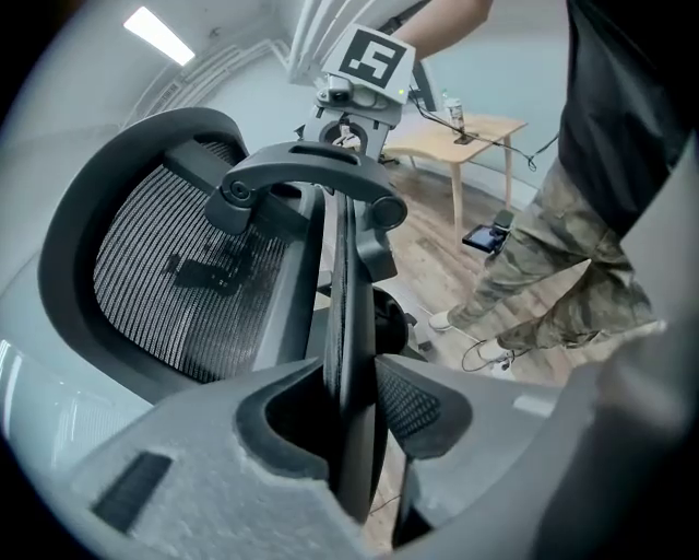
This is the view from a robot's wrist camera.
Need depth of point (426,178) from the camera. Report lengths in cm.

It's 173.1 cm away.

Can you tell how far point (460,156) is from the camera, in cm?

It's about 53.6 cm away.

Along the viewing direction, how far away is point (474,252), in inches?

Roughly 41.4 in from the viewpoint.

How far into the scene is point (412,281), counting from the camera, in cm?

About 116.2 cm from the camera.

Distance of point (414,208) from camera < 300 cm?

yes

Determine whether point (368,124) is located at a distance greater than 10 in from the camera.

no

